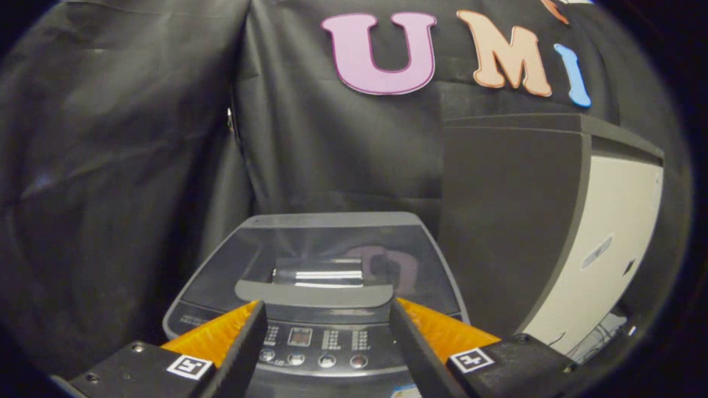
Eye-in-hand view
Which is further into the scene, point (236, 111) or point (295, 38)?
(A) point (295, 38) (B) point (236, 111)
(B)
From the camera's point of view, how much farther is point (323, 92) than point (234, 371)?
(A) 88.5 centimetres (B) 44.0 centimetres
(B)
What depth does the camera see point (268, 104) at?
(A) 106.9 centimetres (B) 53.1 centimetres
(B)
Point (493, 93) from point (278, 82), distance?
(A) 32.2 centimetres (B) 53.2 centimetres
(B)
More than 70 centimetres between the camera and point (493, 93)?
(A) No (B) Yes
(A)
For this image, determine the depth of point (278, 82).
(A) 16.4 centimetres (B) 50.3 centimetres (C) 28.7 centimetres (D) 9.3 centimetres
(B)
